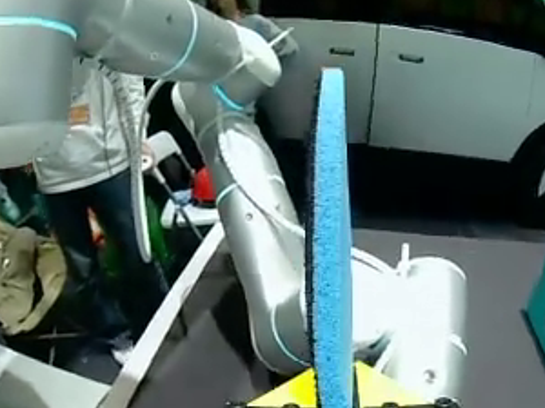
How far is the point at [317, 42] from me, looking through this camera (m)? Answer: 2.28 m
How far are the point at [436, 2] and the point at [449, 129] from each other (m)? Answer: 0.86 m
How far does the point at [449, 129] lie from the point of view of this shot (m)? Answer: 2.33 m
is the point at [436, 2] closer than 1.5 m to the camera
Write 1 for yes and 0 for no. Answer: 0
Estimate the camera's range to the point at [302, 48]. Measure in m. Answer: 2.31 m
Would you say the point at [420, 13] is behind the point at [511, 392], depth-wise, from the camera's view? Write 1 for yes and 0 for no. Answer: 1
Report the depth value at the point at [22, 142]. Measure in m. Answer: 0.23 m
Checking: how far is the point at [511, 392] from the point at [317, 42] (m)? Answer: 2.27 m
